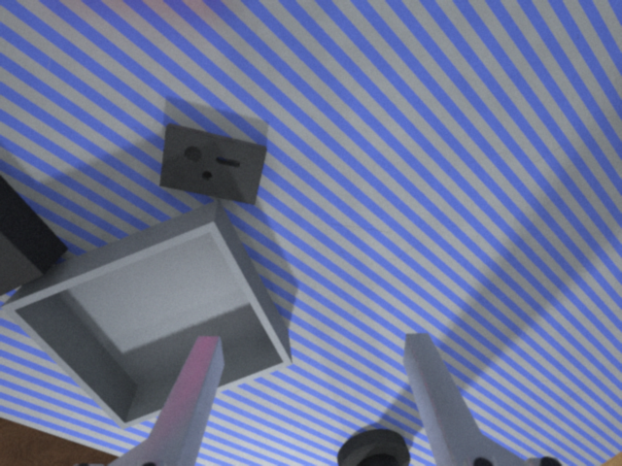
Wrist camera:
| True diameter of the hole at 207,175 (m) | 0.007 |
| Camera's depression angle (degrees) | 63 |
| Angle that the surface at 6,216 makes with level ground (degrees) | 90 |
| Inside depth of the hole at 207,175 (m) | 0.007 |
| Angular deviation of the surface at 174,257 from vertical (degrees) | 90 |
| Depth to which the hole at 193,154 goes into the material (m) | 0.003 |
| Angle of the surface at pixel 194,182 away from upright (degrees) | 90 |
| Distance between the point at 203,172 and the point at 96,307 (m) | 0.156 |
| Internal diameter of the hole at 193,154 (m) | 0.012 |
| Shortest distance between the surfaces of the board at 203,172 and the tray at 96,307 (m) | 0.006 |
